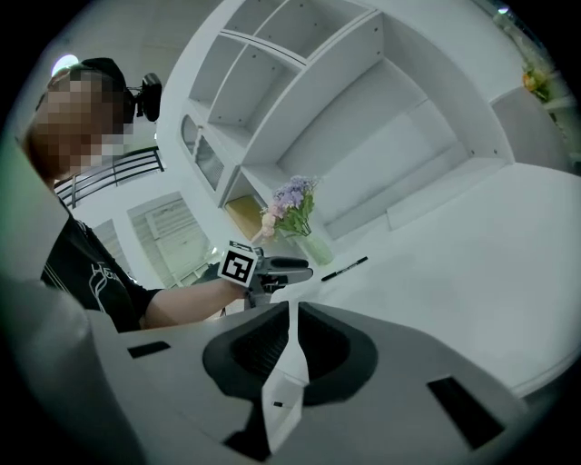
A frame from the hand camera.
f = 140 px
Query: From the camera, how far is the spot at (228, 264)?
Result: about 245 millimetres
Query: How far does the spot at (391, 259) lie from the point of view of this shot?
Result: about 264 millimetres
Query: For my depth test, please say which of the spot at (414, 296) and the spot at (303, 170) is the farther object.
Result: the spot at (303, 170)
Query: whats closer to the camera the spot at (193, 203) or the spot at (228, 192)
Result: the spot at (228, 192)
Query: camera to the spot at (353, 221) distance pls
Result: about 607 millimetres
